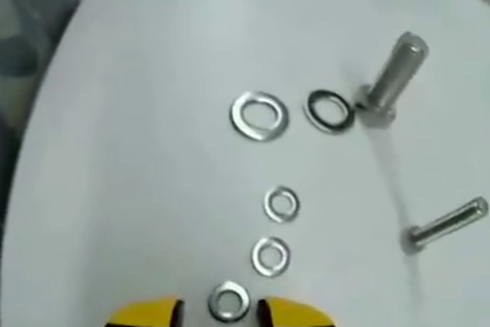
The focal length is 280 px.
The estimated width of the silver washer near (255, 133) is 35 mm.
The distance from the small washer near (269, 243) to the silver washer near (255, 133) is 64 mm.
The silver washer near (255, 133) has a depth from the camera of 162 mm.
